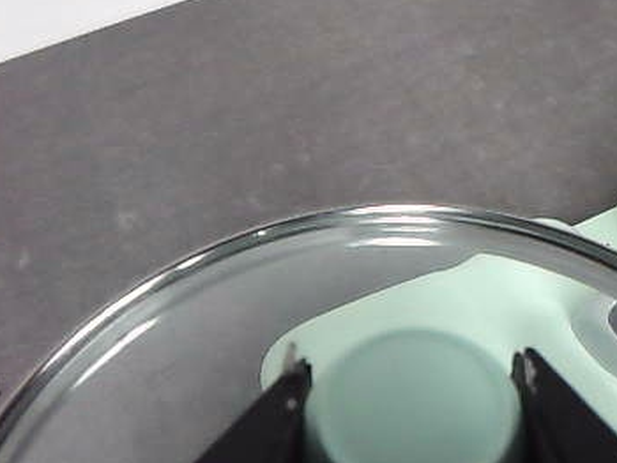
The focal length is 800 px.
Input: Camera-to-surface at (114,7) range? No need to be exact.
Output: 64 cm
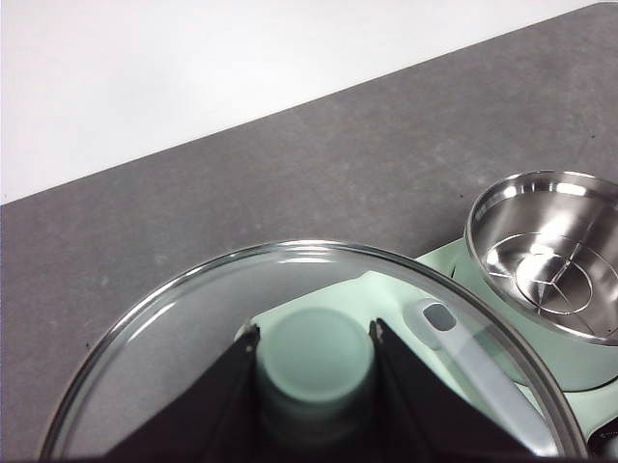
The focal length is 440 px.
Input: Camera-to-rack at pixel (550,265) range? No need to be exact.
Output: 37 cm
